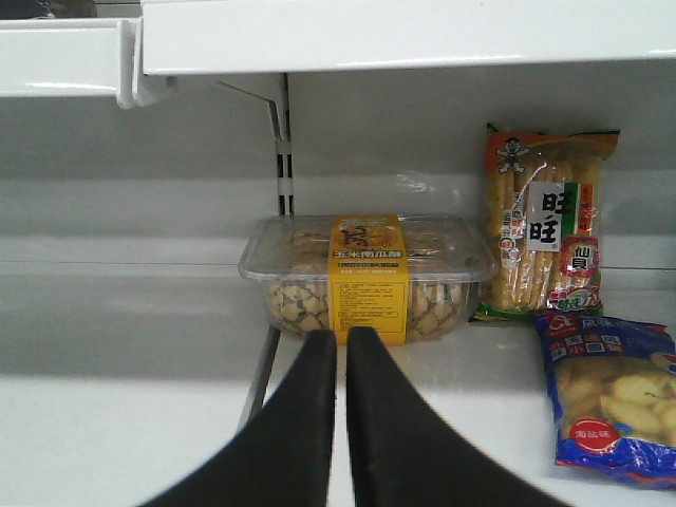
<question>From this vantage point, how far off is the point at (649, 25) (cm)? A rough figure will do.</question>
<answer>~19 cm</answer>
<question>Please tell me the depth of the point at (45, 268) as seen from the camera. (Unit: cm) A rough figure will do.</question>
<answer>~68 cm</answer>
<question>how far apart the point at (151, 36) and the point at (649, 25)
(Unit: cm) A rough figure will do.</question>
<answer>~19 cm</answer>
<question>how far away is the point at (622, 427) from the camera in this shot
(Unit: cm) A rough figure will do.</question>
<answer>~36 cm</answer>
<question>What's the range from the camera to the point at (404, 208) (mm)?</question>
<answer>~607 mm</answer>
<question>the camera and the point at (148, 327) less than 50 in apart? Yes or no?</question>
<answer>yes</answer>
